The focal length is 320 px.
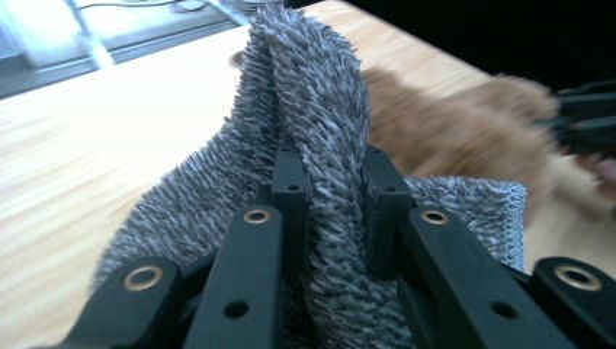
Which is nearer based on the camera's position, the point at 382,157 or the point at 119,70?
the point at 382,157

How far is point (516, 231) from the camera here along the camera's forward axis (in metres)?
0.097

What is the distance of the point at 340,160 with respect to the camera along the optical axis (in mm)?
95

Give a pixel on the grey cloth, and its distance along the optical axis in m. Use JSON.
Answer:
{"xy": [313, 138], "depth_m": 0.098}

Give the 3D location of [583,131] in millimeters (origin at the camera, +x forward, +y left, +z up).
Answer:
(220, -194, 30)

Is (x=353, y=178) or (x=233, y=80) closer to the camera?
(x=353, y=178)

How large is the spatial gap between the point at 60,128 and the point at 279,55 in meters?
0.319

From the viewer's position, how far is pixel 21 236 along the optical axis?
0.238m

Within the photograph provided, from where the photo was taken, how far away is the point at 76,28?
59.92 inches

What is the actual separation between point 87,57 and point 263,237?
1803mm

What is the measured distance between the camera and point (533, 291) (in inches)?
2.41

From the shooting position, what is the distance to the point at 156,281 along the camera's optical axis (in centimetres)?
6.0

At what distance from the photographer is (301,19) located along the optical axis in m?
0.106

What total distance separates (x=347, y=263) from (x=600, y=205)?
13.69 inches

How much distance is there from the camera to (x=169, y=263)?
0.210ft

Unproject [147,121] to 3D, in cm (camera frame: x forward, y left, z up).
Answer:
(33.0, 16.9, 5.6)

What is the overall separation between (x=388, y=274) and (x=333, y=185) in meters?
0.029

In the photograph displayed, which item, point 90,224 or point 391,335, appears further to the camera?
point 90,224
